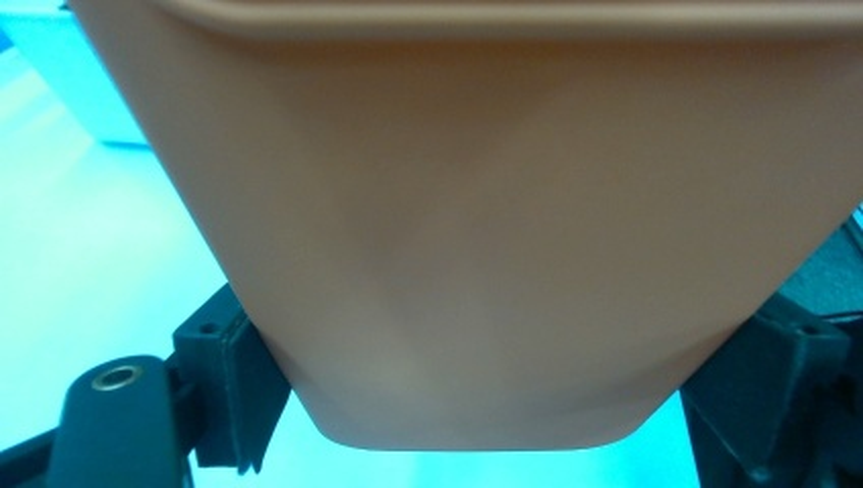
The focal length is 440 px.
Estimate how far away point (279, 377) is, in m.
0.08
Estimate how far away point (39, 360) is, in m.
0.21
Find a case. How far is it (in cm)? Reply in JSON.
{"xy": [458, 234], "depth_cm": 5.0}
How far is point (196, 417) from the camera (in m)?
0.07
